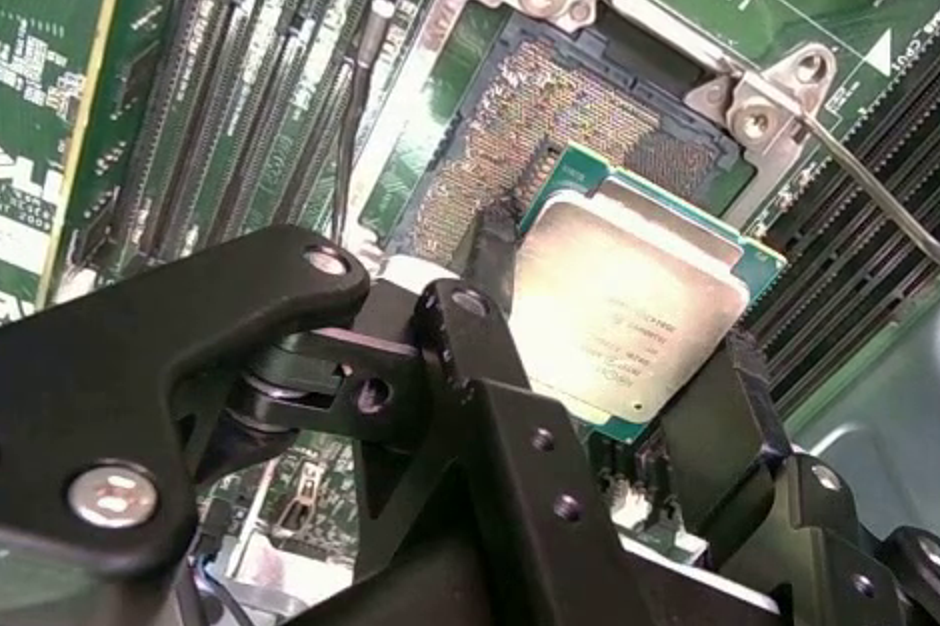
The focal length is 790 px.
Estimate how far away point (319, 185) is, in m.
0.159
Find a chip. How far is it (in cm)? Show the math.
Location: (631, 301)
Edges: (522, 236), (709, 355)
Apparent size = √((709 − 522)² + (355 − 236)²) = 222 px
Actual size ≈ 4.1 cm
Distance = focal length × actual size / apparent size = 790 × 4.1 / 222 = 14.6 cm
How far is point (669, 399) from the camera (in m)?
0.155
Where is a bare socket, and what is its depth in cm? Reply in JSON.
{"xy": [513, 123], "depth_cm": 15.1}
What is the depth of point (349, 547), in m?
0.235
